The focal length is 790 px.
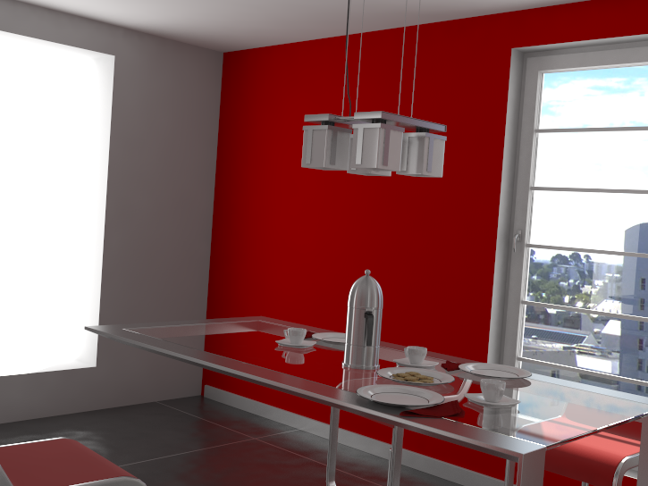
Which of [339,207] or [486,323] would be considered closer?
[486,323]

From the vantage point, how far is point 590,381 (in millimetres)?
4007

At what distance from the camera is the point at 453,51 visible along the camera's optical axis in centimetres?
450

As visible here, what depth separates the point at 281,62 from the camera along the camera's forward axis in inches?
217

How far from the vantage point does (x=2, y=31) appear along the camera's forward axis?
4.82 m

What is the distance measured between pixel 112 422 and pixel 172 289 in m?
1.07

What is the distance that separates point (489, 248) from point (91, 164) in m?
2.85

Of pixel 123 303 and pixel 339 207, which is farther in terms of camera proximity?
pixel 123 303

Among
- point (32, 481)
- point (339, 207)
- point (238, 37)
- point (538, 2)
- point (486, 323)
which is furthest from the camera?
point (238, 37)

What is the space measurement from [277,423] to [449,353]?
150 cm

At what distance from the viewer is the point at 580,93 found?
13.4ft

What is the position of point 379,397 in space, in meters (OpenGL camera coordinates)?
(0.14, -0.38, -1.94)

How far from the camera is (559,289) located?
4.14 meters

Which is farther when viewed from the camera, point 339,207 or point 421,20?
point 339,207

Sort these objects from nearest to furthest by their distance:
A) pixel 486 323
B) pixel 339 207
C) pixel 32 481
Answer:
pixel 32 481
pixel 486 323
pixel 339 207

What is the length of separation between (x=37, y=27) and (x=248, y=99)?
4.90 ft

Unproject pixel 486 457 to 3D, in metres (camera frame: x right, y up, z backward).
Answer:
(0.88, -1.17, -4.28)

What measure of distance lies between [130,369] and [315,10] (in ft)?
9.16

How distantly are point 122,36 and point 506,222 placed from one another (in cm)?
288

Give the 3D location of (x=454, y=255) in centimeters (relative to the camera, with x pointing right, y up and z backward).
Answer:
(74, -7, -446)

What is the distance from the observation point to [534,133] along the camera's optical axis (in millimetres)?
4253

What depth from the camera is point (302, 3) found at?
4.40m

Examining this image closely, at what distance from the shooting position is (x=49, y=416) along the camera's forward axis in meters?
5.20
